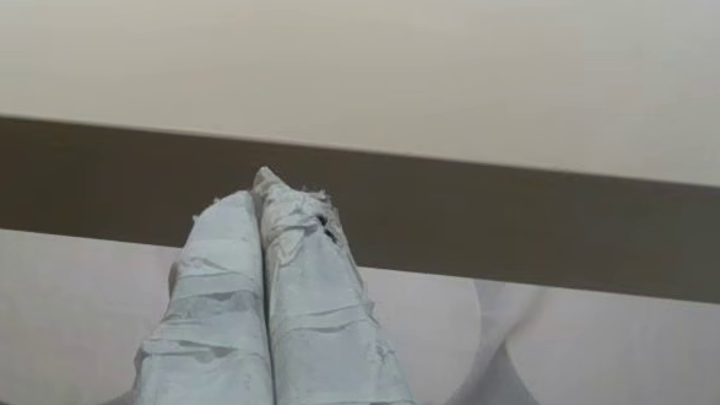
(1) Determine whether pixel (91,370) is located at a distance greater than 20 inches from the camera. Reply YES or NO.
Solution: YES
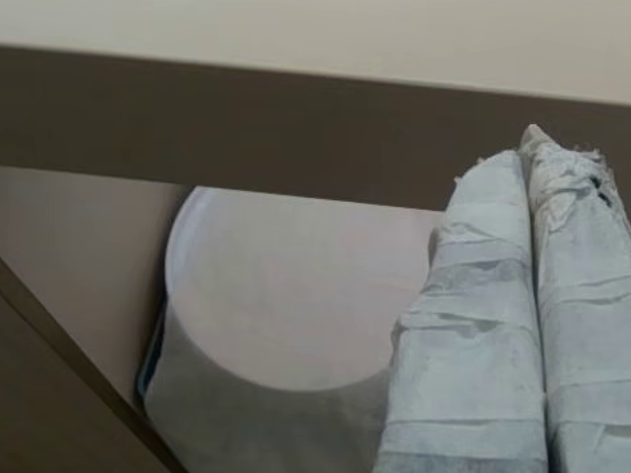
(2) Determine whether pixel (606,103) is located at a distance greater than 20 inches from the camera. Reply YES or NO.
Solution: NO
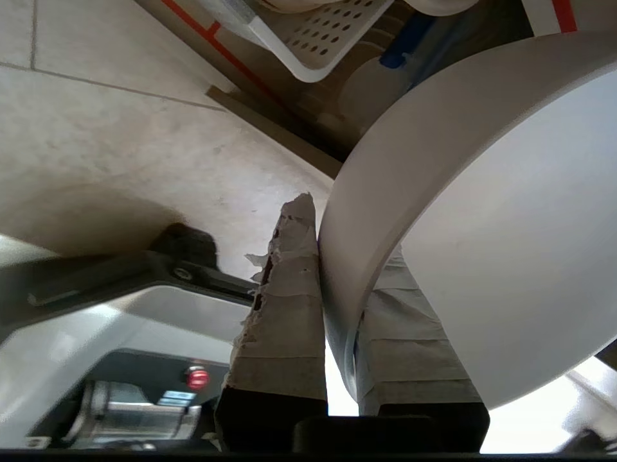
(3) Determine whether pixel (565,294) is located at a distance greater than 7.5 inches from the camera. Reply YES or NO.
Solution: NO
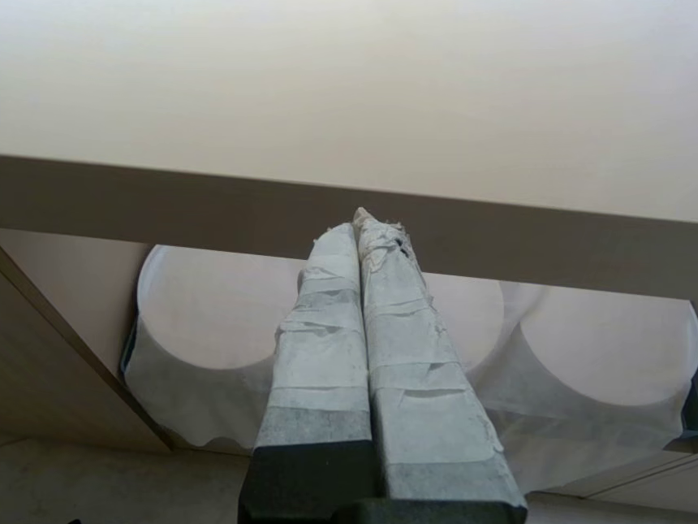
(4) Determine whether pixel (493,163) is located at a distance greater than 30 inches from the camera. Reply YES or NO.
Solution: NO
